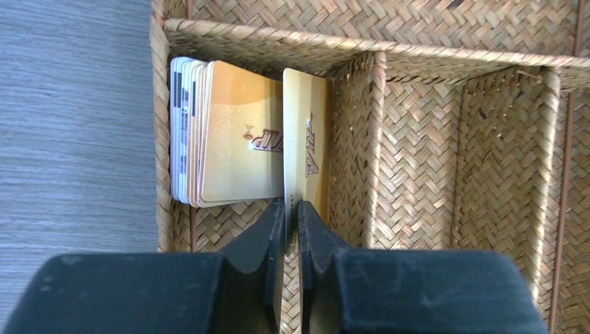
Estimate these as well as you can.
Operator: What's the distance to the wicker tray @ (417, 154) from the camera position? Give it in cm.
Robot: The depth is 18.7 centimetres.
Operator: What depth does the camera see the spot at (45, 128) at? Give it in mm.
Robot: Roughly 155 millimetres from the viewpoint.
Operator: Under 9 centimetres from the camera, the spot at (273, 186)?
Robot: no
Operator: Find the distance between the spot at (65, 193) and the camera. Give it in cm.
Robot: Close to 15.9 centimetres.
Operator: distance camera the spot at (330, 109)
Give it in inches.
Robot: That's 6.3 inches.
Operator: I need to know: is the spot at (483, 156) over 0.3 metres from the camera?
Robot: no
